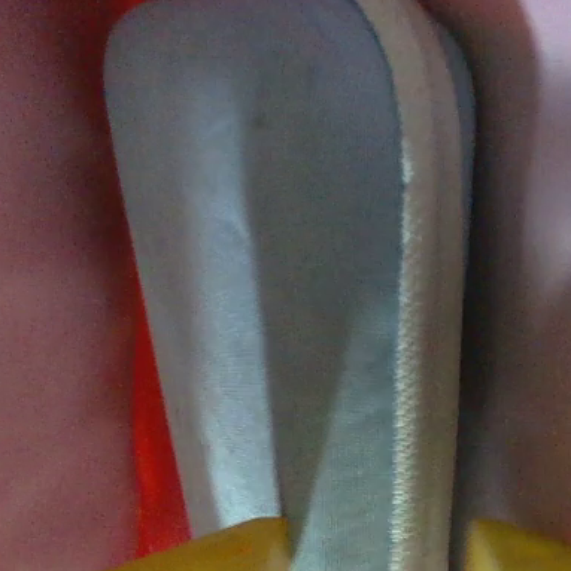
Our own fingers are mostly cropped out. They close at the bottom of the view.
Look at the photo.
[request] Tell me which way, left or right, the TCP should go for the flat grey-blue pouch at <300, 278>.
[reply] left
